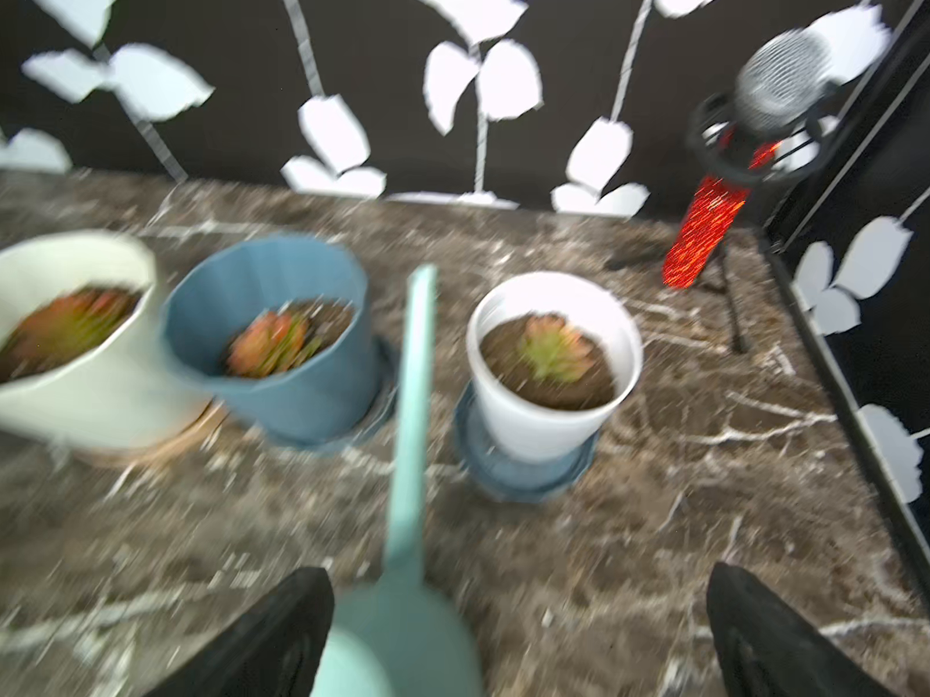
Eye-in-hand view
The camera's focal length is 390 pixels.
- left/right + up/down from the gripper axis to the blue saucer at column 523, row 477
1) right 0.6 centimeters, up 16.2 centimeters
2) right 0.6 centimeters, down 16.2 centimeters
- 2) right 0.6 centimeters, down 16.2 centimeters
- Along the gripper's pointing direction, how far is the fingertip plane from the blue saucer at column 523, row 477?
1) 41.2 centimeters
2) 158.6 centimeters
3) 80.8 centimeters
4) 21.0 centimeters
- 4) 21.0 centimeters
